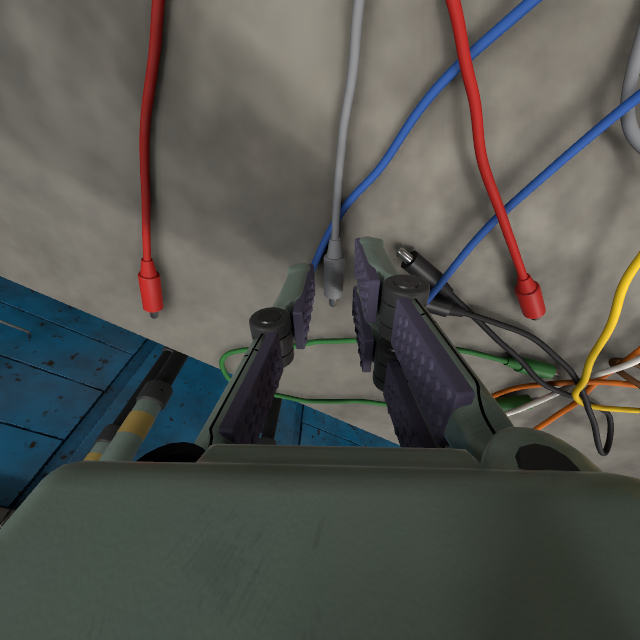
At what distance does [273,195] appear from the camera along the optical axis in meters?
0.14

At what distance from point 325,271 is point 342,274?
10mm

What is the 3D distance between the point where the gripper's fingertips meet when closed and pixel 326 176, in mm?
60

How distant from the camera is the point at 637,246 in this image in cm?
15.1

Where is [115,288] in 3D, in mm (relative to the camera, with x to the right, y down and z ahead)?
(-138, -21, 182)

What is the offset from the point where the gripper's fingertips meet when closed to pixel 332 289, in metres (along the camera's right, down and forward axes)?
(0.001, -0.006, 0.032)

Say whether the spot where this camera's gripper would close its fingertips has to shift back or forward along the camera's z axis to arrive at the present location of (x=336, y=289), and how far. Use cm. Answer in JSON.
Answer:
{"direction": "forward", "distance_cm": 3.2}

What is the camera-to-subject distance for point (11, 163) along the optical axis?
0.451 feet

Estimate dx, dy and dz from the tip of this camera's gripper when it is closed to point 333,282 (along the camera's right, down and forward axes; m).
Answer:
(0.001, -0.010, 0.029)

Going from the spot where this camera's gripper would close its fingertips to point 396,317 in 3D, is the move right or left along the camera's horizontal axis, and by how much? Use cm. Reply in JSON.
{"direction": "right", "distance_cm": 1.7}

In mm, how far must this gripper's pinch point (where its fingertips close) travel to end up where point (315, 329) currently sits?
70

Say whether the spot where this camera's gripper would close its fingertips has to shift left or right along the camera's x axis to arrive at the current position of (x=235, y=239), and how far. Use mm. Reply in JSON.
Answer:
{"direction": "left", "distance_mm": 56}

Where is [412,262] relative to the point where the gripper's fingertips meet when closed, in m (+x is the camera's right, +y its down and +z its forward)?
(0.044, -0.020, 0.020)

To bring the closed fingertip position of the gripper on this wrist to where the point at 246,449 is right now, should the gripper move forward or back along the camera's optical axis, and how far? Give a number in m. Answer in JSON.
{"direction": "back", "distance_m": 0.085}

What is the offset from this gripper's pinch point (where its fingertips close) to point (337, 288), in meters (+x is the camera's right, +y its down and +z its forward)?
(0.004, -0.007, 0.032)

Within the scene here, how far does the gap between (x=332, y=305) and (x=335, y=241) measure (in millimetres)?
43

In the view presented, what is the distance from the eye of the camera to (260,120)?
4.82 inches

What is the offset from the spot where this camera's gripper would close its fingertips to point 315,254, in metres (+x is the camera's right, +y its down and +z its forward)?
(-0.009, -0.026, 0.027)

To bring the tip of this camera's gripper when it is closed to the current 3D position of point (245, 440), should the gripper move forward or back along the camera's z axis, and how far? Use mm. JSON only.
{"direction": "back", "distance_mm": 63}
